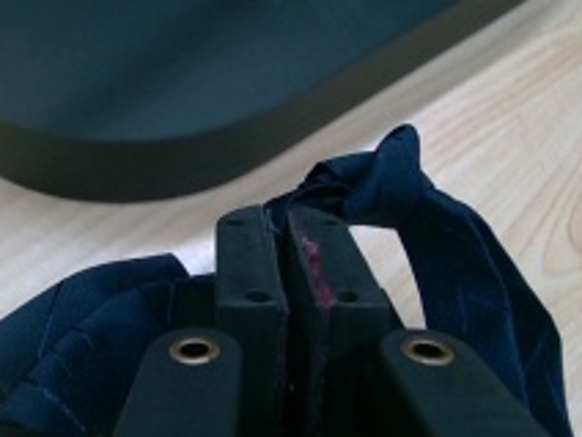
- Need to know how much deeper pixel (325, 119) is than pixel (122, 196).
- 2.7 cm
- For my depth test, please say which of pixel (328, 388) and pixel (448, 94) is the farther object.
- Pixel (448, 94)
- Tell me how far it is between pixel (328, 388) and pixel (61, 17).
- 18.8 cm
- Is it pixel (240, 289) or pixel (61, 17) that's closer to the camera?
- Pixel (240, 289)
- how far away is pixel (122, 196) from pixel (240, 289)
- 10.3 cm
